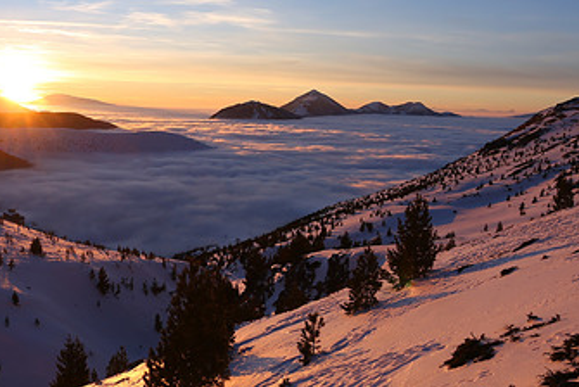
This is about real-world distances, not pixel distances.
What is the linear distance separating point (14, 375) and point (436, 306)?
1606cm

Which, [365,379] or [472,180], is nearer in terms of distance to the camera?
[365,379]

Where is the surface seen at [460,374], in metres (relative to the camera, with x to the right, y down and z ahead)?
(2.22, 2.46, 7.64)

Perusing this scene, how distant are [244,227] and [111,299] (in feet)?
150

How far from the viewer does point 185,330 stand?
31.8ft

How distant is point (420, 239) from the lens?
1508 cm

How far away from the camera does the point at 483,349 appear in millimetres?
8157

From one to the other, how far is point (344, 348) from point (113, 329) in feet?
62.3

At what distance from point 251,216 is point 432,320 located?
6858 cm

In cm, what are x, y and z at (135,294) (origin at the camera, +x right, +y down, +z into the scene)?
(-904, 587, 2952)

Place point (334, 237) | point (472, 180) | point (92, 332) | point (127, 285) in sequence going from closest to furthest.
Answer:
point (92, 332), point (127, 285), point (334, 237), point (472, 180)

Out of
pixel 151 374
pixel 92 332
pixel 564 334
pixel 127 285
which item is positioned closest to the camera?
pixel 564 334

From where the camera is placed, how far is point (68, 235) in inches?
2613

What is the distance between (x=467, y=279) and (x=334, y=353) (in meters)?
4.95

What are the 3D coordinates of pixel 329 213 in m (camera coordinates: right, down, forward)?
(4.16, 2.53, 66.18)

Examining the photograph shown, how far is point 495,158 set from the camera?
71.5 metres

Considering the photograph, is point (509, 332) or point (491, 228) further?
point (491, 228)

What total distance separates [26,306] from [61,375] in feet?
25.6

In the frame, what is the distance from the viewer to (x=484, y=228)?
1104 inches

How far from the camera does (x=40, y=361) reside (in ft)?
65.8

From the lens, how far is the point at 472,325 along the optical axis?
9.82m

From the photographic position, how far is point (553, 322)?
859 centimetres
